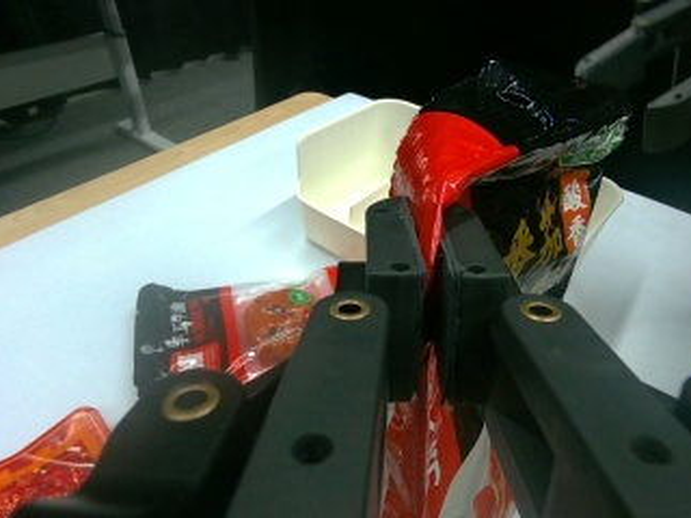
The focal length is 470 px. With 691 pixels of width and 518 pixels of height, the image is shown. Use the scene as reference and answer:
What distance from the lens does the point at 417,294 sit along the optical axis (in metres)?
0.082

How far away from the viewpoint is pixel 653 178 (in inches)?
33.26

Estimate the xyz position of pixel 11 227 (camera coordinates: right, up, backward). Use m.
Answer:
(-0.306, 0.029, -0.455)

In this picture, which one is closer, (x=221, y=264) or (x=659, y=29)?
(x=659, y=29)

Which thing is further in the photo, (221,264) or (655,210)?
(655,210)

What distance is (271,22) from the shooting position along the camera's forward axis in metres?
1.414

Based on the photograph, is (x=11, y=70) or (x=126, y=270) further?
(x=11, y=70)

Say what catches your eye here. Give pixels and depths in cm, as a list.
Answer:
- packet (491, 162): 10.5 cm
- cream container (344, 173): 43.9 cm

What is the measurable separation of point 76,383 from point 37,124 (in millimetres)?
2088

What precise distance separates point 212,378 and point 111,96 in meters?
2.519

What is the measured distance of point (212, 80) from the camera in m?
2.360

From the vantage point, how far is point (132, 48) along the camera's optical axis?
2.199m

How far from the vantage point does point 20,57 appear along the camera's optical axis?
1530 mm

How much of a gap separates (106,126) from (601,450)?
2274 millimetres

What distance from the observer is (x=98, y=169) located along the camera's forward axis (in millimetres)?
1757

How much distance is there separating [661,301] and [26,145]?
214.0cm

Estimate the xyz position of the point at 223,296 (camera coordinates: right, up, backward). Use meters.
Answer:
(-0.090, -0.028, -0.359)

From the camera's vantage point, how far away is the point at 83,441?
0.885ft
